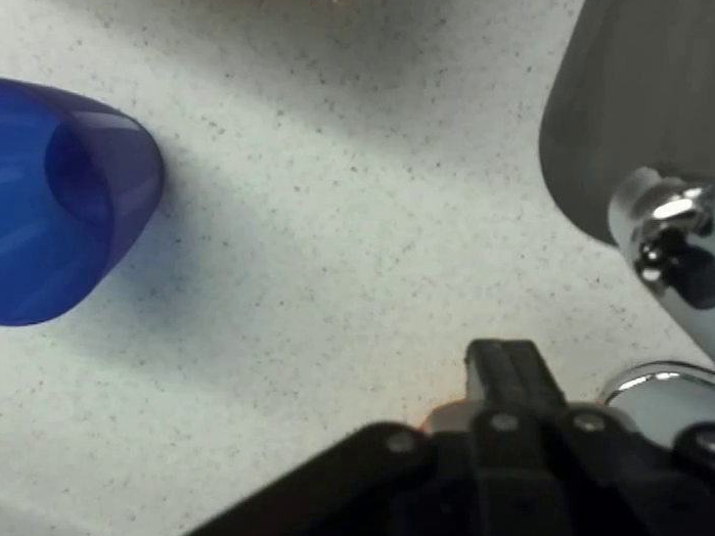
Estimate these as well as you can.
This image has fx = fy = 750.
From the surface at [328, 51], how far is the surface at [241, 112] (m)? 0.041m.
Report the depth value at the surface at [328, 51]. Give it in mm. 283mm.
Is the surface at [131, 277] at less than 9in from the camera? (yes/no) No.
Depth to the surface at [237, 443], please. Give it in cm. 33.2cm.
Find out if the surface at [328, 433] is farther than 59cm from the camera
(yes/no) No.
